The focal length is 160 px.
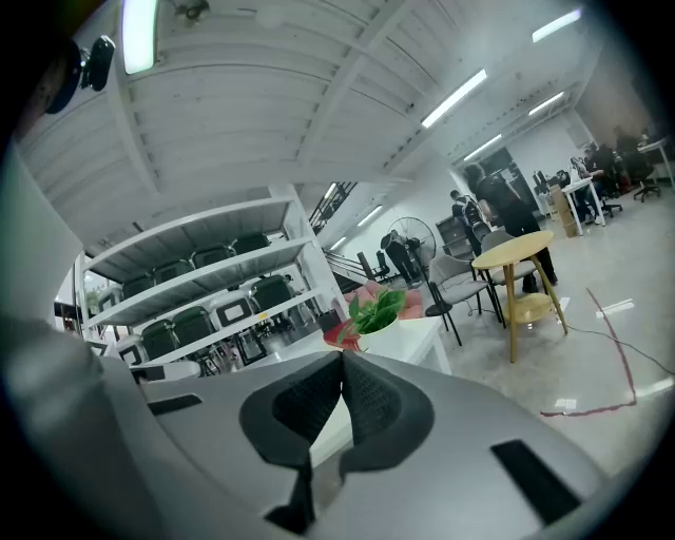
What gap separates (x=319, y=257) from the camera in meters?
1.330

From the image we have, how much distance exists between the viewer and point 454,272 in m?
1.539

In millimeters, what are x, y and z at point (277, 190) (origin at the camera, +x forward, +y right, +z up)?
(2045, -908, 1152)

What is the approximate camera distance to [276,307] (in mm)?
1063

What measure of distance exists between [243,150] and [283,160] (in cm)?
63.7

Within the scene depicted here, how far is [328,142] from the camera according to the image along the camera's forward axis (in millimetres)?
2063

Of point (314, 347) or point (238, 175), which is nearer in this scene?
point (314, 347)

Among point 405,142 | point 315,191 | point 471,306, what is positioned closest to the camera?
point 471,306

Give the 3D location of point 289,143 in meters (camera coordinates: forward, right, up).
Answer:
(1.800, -0.719, 1.753)

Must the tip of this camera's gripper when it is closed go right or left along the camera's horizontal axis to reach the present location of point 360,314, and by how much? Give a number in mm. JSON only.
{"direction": "right", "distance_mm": 56}

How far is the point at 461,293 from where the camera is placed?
1235 mm

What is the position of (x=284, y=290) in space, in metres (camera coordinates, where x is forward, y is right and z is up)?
(1.239, -0.463, -0.156)

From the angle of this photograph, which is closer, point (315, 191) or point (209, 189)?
point (209, 189)

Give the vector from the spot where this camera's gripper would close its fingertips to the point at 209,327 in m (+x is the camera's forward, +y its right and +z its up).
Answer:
(0.804, -0.934, -0.347)

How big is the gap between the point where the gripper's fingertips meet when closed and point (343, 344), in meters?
0.502

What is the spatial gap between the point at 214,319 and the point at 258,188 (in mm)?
1871

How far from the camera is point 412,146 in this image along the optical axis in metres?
2.580

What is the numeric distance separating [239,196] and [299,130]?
4.011 feet

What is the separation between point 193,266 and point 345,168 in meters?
2.808

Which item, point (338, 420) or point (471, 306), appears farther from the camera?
point (471, 306)

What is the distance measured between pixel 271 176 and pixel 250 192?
15.01 inches

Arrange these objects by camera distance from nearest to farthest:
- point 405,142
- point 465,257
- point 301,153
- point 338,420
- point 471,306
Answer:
point 338,420 → point 471,306 → point 301,153 → point 405,142 → point 465,257

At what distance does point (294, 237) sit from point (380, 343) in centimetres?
164.5

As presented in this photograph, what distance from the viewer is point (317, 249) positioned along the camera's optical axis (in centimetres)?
133.0

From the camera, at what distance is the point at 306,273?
5.881 feet

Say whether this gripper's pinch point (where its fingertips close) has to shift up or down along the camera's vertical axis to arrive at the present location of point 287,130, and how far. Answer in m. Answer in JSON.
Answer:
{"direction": "up", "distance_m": 1.837}

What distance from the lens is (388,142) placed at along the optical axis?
2.491m
